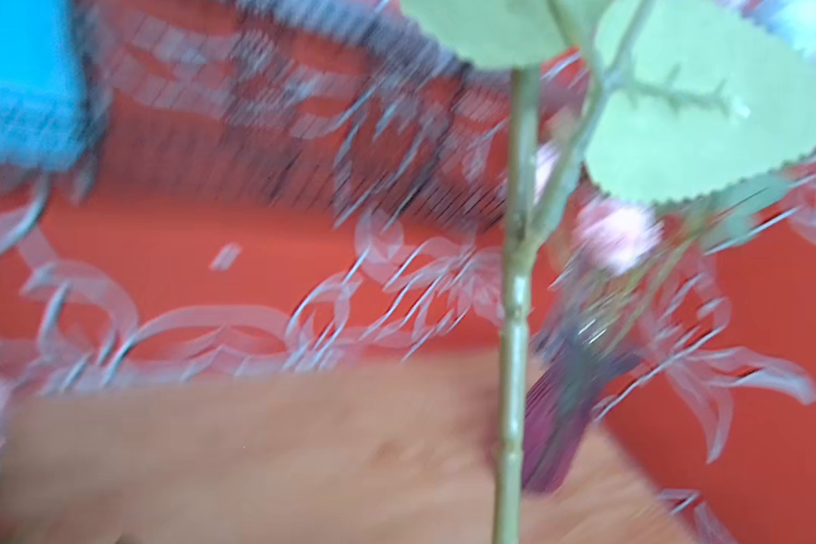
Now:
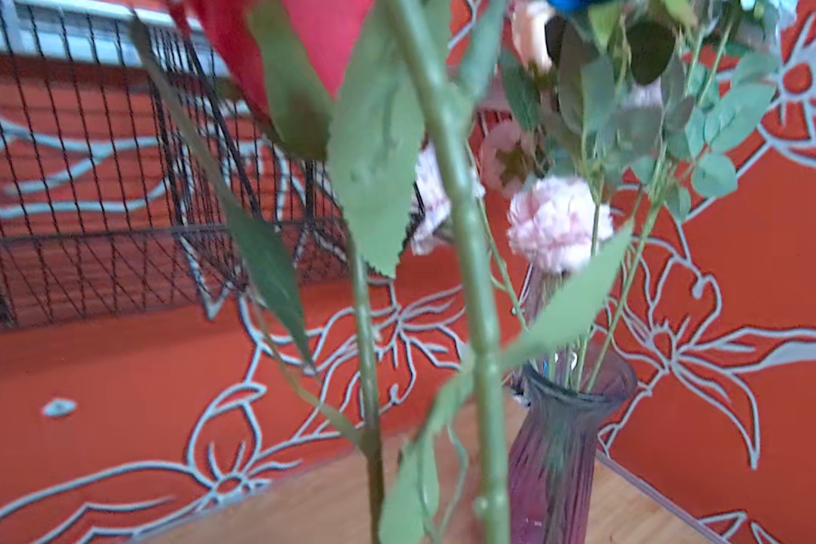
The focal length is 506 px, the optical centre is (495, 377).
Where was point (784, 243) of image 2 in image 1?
[781, 292]
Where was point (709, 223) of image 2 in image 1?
[729, 259]
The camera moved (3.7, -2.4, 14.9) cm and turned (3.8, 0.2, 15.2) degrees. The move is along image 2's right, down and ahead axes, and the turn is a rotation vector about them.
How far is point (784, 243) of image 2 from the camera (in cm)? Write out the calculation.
In image 1: (781, 292)
Lens distortion: small, but non-square pixels can throw off triangulation
Depth ≈ 54.6 cm
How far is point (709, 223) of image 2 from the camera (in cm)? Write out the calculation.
In image 1: (729, 259)
Lens distortion: small, but non-square pixels can throw off triangulation
Depth ≈ 59.6 cm
